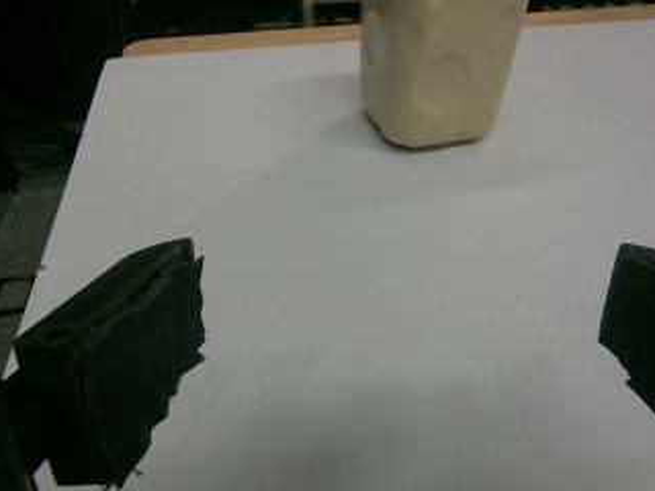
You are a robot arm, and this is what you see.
Any idea how far the cream cup @ column 439, row 70 is from the point at column 484, row 389, in mm? Answer in a sentence.
Answer:
The cream cup @ column 439, row 70 and the point at column 484, row 389 sit about 172 mm from each other.
Are the camera and the cream cup @ column 439, row 70 separated by more than 500 mm? Answer yes or no.
Answer:
no
what is distance of the point at column 140, row 21 to the camera
Report lengths in mm. Answer in a sentence.
Answer:
Measured from the camera, the point at column 140, row 21 is 1434 mm away.
Give an estimate of the distance between the point at column 27, row 393 and the point at column 140, row 21. Report lengths in mm. Answer in a sentence.
Answer:
The straight-line distance between the point at column 27, row 393 and the point at column 140, row 21 is 1647 mm.
Need depth of the point at column 27, row 393 from the camera. Report lengths in mm. Answer in a sentence.
Answer:
The point at column 27, row 393 is at a depth of 63 mm.
From where this photo was taken, how far away is the point at column 484, row 389, in mm? Answer in a sentence.
Answer:
The estimated depth of the point at column 484, row 389 from the camera is 172 mm.
Is the point at column 412, row 248 at a shallower depth than the point at column 346, row 410? Answer yes or no.
Answer:
no
